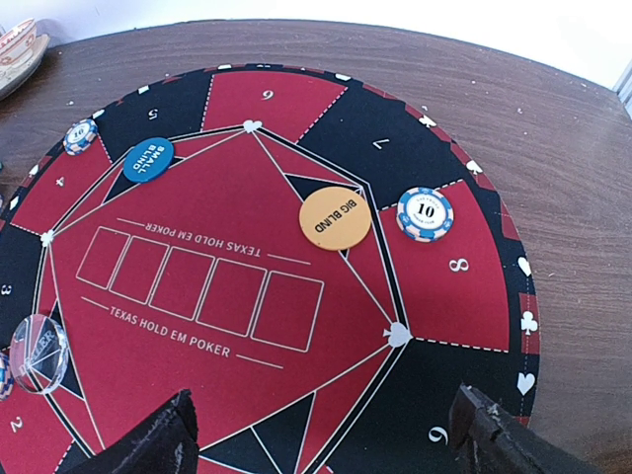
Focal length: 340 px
Operator: How far off are the gripper fingertips from the smooth blue button?
Robot: 25.0 centimetres.
